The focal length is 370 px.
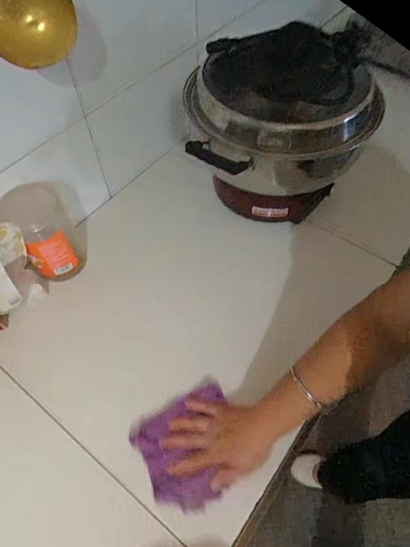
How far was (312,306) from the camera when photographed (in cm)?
80.7

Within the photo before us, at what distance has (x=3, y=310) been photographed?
0.647 meters

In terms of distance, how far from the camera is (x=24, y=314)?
76.2 centimetres

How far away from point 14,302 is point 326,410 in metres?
0.535

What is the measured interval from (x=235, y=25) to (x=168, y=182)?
0.412 meters

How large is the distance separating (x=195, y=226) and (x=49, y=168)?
1.345ft

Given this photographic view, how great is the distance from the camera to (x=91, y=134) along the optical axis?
73.1cm

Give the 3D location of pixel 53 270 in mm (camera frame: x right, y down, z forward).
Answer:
(-275, -6, 676)

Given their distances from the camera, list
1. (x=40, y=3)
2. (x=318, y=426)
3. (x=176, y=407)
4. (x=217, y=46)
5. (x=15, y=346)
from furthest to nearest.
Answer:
(x=15, y=346) → (x=217, y=46) → (x=176, y=407) → (x=318, y=426) → (x=40, y=3)

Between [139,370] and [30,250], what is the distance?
16.31 inches

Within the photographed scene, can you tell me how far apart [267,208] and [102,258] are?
0.395 metres

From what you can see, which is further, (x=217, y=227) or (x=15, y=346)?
(x=217, y=227)

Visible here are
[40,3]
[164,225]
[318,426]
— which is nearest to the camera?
[40,3]

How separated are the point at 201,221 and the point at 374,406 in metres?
0.654

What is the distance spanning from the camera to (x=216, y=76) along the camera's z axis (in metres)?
0.699

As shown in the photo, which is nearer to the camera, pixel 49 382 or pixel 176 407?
pixel 176 407

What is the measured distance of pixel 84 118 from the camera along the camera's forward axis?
68.6 cm

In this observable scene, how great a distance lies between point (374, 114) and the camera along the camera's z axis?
58.1cm

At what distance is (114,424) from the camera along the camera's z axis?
0.809 metres

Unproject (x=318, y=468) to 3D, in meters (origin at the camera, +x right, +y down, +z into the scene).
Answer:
(0.146, 0.251, 0.477)

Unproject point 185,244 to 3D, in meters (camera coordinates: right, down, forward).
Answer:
(-0.052, -0.079, 0.996)

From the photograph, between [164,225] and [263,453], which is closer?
[263,453]

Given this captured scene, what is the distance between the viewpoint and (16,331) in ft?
2.479
